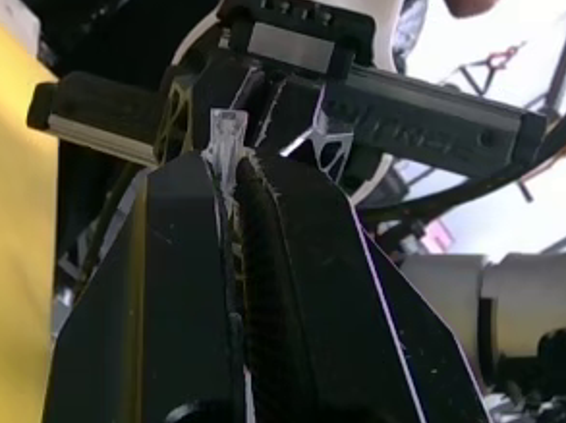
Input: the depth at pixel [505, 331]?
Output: ~0.381 m
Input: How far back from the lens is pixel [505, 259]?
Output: ~0.400 m
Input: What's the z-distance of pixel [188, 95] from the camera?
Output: ~0.171 m
